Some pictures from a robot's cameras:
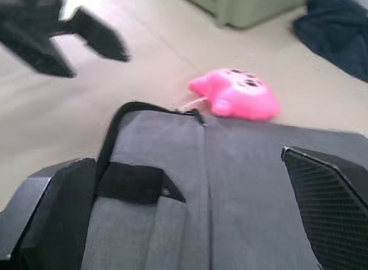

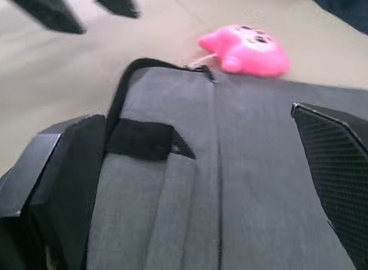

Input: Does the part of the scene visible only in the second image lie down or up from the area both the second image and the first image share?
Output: Down
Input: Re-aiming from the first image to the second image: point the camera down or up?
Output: Down
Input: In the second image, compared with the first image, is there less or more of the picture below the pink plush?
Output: More
